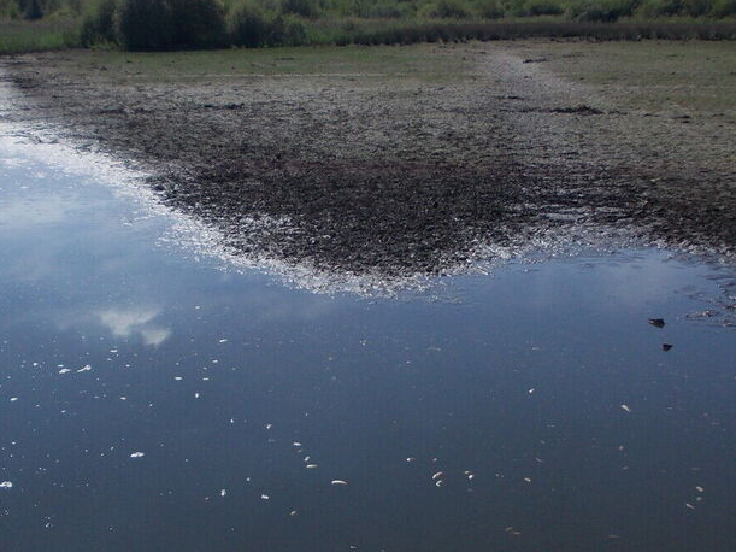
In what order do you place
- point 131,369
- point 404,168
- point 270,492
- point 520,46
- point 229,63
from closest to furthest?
point 270,492
point 131,369
point 404,168
point 229,63
point 520,46

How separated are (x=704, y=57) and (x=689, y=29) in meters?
15.0

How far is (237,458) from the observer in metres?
4.98

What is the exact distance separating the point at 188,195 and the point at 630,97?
40.3ft

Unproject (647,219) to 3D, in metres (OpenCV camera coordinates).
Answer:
(2.89, -0.57, 9.94)

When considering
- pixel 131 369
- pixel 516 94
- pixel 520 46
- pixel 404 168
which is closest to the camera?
pixel 131 369

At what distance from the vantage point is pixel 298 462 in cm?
497

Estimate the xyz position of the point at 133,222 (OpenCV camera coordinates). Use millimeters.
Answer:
(-2573, -588, 10099)

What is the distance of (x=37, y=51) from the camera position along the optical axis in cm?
4252

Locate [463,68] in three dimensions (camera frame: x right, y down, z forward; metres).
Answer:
(2.98, -6.55, 30.18)

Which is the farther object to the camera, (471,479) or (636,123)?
(636,123)

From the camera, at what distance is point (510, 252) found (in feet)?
29.3

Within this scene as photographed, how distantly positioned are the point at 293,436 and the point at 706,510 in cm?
219

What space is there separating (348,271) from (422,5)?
250 feet

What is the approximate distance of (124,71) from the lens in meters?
30.8

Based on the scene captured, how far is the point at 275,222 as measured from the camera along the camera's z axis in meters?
9.84

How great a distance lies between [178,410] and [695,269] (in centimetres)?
506

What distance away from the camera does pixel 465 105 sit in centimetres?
1922

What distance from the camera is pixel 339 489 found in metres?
4.69

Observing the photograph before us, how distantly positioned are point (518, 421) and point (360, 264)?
10.5 feet

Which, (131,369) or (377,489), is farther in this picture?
(131,369)

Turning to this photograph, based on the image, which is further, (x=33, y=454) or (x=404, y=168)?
(x=404, y=168)

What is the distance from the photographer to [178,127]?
55.1 feet
